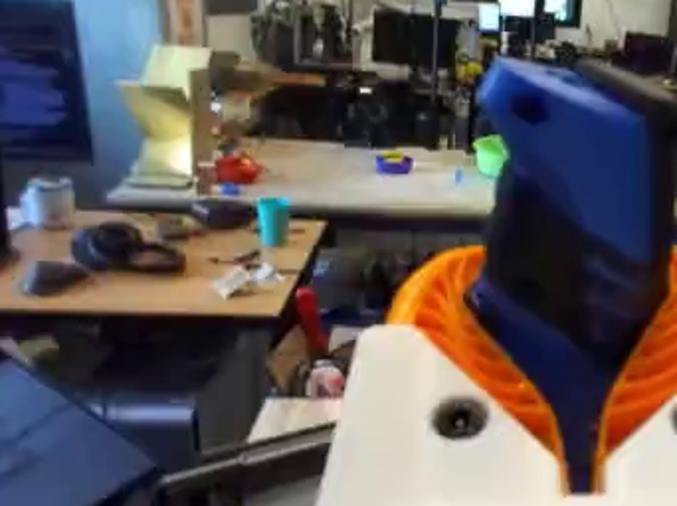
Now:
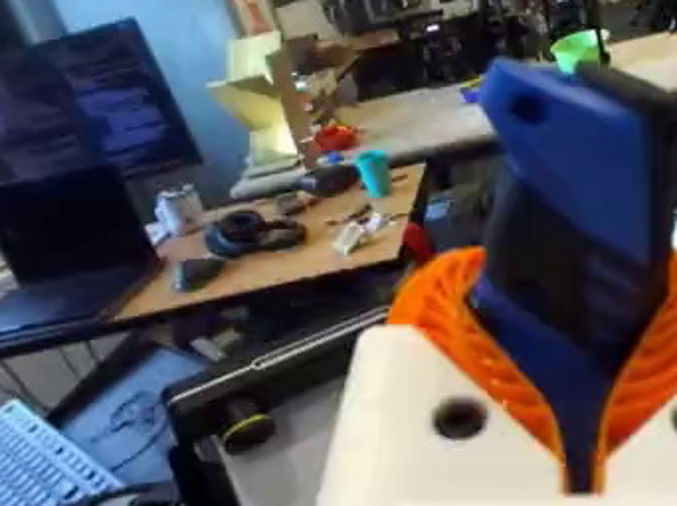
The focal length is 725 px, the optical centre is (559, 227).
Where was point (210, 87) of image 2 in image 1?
[122, 85]
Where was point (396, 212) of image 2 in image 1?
[286, 266]
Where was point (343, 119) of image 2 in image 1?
[248, 152]
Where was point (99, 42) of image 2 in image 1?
[26, 13]
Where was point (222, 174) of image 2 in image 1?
[105, 177]
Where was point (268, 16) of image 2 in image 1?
[198, 27]
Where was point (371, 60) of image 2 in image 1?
[286, 96]
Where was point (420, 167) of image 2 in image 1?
[320, 225]
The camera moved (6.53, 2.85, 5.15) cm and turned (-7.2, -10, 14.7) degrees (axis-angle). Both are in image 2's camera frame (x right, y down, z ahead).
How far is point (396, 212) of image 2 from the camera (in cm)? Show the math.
Same point in image 1: (286, 266)
Lens distortion: small
Corrected for the turn = (286, 266) rotated by (7.2, 10, -14.7) degrees = (429, 225)
Shift in x = 429 − 396 = 33 px
Pixels from centre = 429 − 559 = -130 px
Depth = (focal length × move right − pixels from centre × move ahead) / shift = (725 × 6.53 − (-130) × 5.15) / 33 = (4734.25 − (-669.5)) / 33 = 5403.75 / 33 = 163.8 cm
